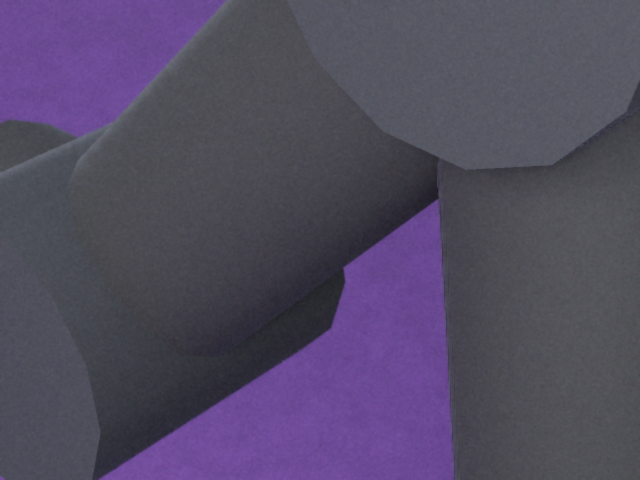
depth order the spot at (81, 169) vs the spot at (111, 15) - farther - The spot at (111, 15)
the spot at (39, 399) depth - 49.6cm
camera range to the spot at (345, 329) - 180.7cm
